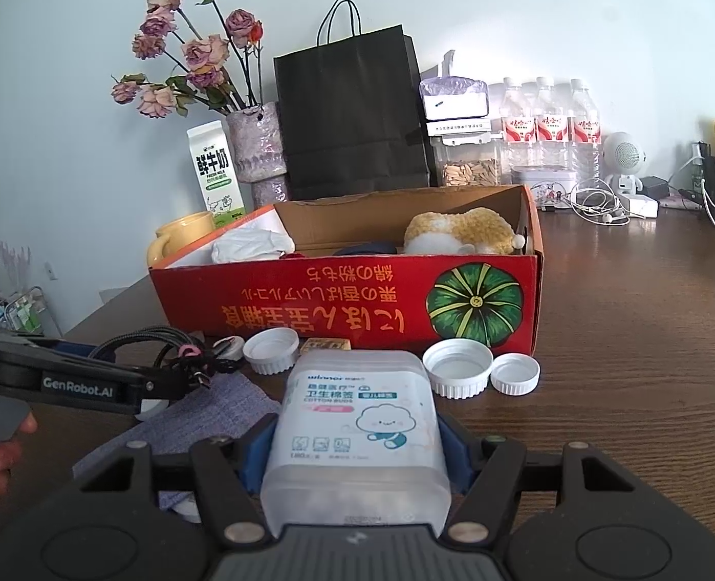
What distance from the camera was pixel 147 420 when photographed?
0.222 meters

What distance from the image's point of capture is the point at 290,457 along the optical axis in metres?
0.099

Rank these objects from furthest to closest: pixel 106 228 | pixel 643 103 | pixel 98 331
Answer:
pixel 106 228, pixel 643 103, pixel 98 331

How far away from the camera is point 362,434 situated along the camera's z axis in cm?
10.8

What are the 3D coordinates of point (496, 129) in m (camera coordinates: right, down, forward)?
(0.246, -0.294, 0.612)

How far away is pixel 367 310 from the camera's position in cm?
25.1

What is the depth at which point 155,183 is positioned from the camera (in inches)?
36.74

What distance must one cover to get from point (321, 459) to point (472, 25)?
0.748 metres

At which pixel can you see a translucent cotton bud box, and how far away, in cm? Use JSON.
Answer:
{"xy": [358, 423], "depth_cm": 11.3}

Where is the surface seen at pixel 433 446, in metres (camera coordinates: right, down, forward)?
(0.022, 0.045, 0.103)

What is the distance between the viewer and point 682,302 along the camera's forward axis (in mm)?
246

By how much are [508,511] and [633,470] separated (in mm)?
132

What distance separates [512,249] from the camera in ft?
1.073

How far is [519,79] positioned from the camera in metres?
0.575

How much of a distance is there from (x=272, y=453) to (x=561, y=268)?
339mm

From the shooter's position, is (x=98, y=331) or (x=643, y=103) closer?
(x=98, y=331)

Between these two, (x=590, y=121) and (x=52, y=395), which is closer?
(x=52, y=395)

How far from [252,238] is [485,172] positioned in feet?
1.304
